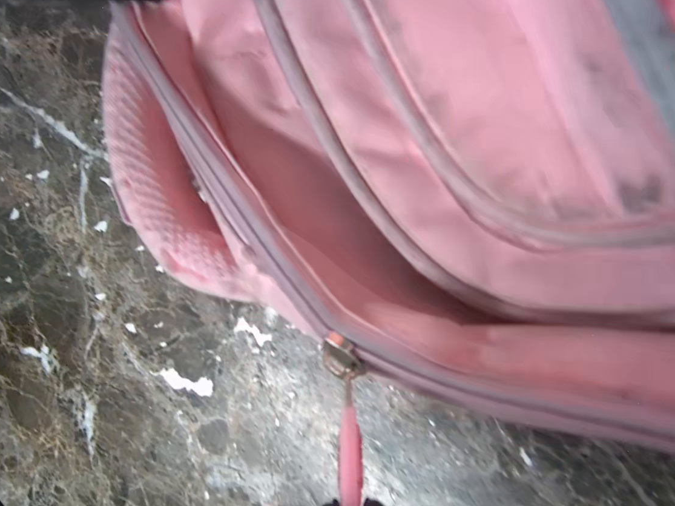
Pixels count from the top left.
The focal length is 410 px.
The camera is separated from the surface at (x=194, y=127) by 0.132 m.
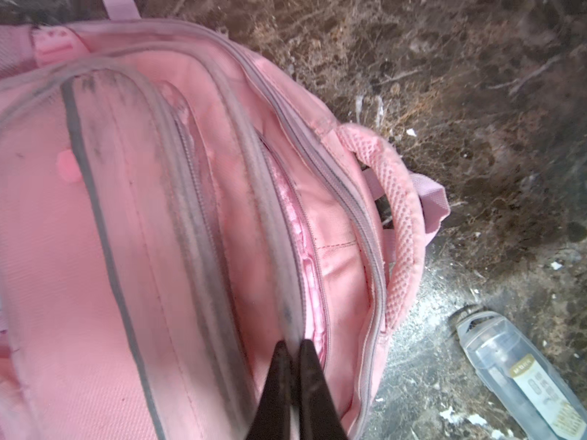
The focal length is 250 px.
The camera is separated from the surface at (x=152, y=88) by 0.102 m.
